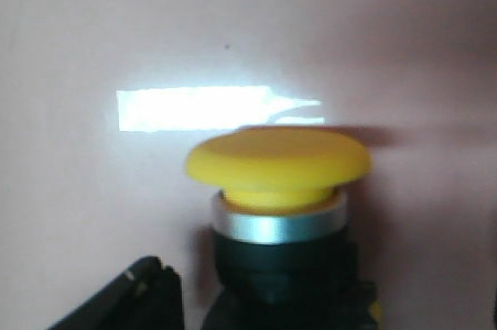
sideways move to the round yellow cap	left 0.013 metres
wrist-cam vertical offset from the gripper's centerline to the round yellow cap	up 0.030 metres
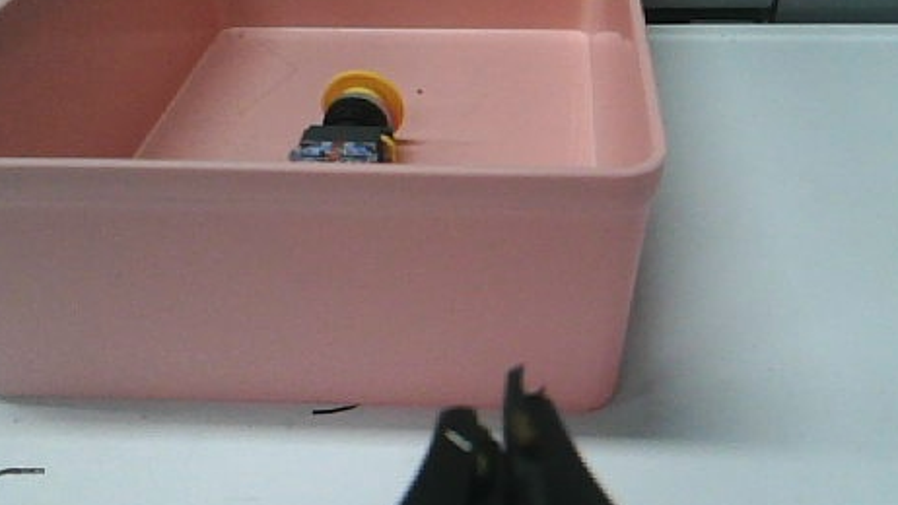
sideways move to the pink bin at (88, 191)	left 0.114 metres
